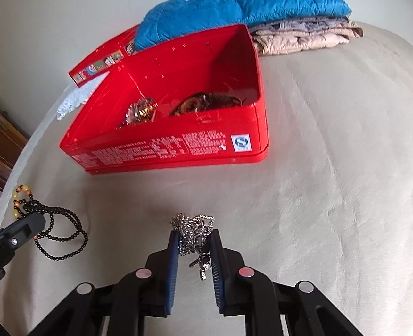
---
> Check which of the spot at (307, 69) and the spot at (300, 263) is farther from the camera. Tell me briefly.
The spot at (307, 69), I'd say.
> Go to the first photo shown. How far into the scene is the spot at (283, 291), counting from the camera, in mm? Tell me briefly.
Looks like 68 mm.
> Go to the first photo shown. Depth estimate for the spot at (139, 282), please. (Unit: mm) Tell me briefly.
Roughly 67 mm.
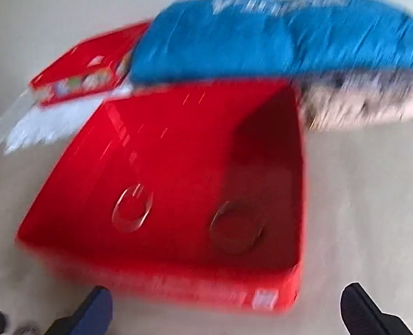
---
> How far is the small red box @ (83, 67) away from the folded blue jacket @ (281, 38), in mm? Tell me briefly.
Looks like 357 mm.
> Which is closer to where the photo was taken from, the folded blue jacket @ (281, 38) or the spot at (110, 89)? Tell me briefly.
The folded blue jacket @ (281, 38) is in front.
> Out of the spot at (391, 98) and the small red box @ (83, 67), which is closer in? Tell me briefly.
Pretty sure it's the spot at (391, 98).
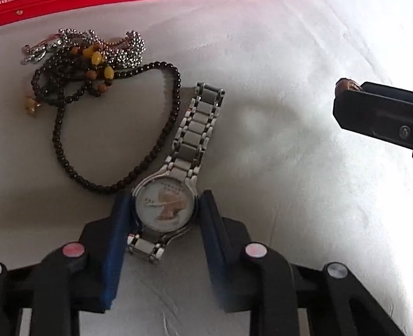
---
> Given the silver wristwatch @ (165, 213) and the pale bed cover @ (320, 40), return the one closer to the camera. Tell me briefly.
The silver wristwatch is the nearer one.
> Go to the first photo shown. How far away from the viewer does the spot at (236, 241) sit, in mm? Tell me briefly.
Somewhere near 148 mm.
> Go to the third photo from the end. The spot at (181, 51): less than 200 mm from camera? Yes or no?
no
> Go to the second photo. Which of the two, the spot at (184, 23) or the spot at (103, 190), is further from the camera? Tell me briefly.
That's the spot at (184, 23).
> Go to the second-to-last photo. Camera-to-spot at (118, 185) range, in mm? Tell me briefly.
Estimated at 337 mm.
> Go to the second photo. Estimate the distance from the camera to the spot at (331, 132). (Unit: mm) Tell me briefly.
I'd say 325 mm.
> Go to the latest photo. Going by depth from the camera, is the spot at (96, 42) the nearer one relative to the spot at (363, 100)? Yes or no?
no
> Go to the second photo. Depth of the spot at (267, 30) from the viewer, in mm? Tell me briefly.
353 mm or so.
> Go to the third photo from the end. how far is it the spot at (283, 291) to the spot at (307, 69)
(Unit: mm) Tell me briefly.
Around 299 mm, point to point.
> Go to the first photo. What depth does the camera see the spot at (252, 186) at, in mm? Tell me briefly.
Around 171 mm.
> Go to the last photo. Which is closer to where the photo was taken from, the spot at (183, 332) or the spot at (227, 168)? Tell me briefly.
The nearer one is the spot at (183, 332).
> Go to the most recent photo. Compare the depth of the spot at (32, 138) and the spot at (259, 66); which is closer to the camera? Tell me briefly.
I'd say the spot at (32, 138).
